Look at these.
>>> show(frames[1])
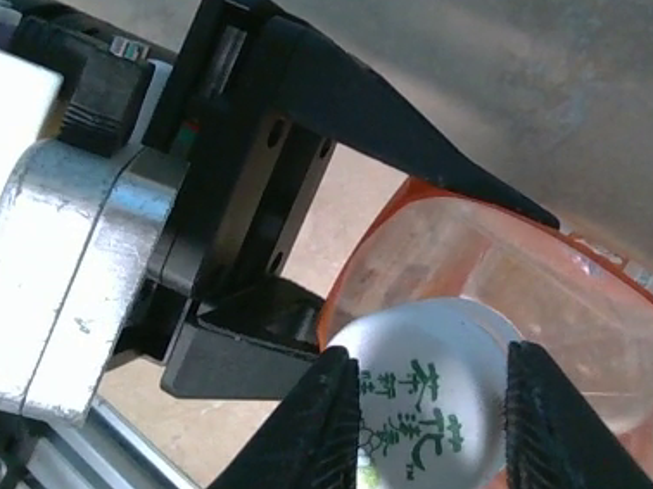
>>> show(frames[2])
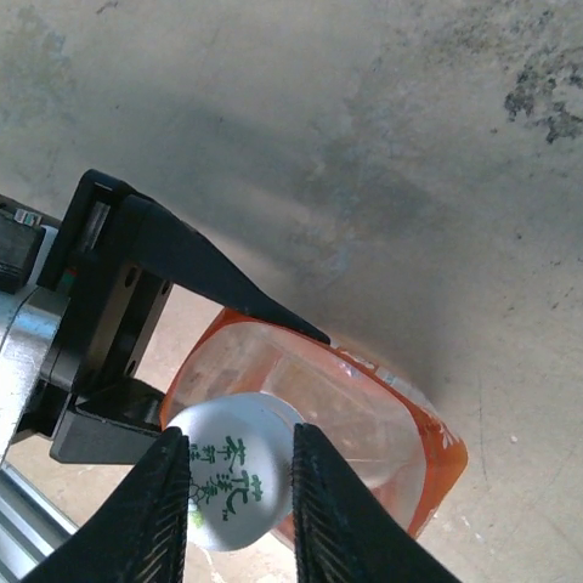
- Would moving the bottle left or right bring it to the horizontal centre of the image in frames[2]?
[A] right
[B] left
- [B]
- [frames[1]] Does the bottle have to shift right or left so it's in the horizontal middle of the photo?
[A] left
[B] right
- [A]
